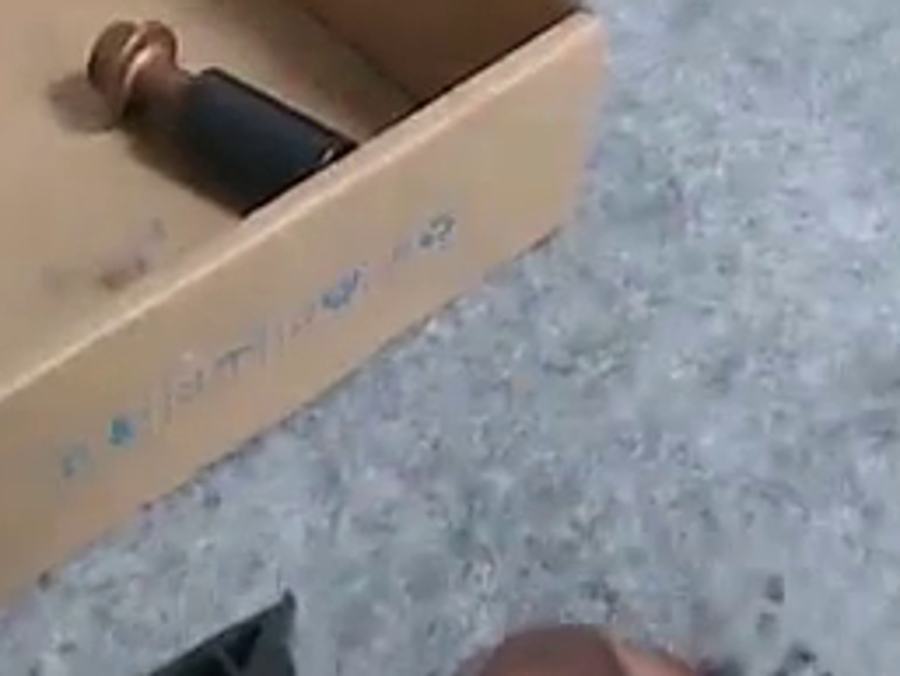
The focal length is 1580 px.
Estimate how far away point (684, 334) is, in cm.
28.2
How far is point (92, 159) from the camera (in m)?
0.305
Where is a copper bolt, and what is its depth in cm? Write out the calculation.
Location: (138, 75)
Edges: (89, 71), (187, 71)
Size in pixels = 187 - 89 = 98 px
Physical size: about 1.9 cm
Depth = focal length * physical size / size in pixels = 1580 * 1.9 / 98 = 30.6 cm
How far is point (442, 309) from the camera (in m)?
0.285
